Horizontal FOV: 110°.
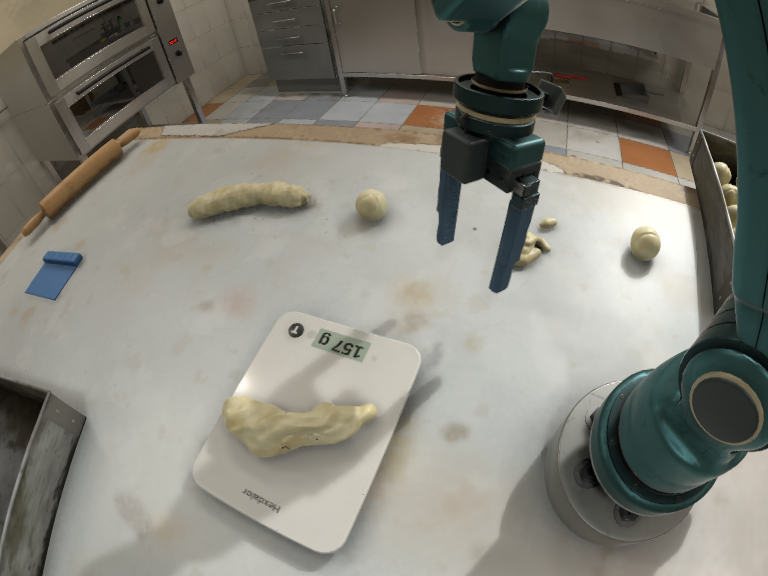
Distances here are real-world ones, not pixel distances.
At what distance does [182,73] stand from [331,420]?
2500 mm

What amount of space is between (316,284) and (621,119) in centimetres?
261.5

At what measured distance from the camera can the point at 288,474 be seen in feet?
1.07

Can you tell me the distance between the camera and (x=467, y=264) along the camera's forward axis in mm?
479

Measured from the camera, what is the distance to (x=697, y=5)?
58.16 inches

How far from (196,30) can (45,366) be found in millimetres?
3424

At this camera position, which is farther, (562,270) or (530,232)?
(530,232)

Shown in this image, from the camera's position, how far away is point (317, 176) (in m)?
0.64

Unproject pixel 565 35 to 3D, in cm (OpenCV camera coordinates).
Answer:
(125.6, -174.8, 217.7)

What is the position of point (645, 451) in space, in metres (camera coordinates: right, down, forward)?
(0.159, 0.100, 0.193)

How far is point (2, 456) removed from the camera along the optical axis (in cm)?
35.5

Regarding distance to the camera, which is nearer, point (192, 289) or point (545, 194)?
point (192, 289)

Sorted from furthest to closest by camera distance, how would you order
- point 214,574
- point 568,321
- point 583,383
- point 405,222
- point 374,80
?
point 374,80 → point 405,222 → point 568,321 → point 583,383 → point 214,574

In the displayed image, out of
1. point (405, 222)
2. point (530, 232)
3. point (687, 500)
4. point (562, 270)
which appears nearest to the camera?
point (687, 500)

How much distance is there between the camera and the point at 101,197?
74.0 cm

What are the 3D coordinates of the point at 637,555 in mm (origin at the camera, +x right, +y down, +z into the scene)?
(224, 236, 246)

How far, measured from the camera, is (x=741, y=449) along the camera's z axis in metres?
0.13

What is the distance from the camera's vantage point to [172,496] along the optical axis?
0.33 metres

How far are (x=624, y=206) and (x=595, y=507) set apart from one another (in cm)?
44.1

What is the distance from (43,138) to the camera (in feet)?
5.10

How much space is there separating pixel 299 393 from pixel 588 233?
0.42 meters

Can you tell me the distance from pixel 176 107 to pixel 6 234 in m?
1.74

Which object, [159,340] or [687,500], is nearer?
[687,500]
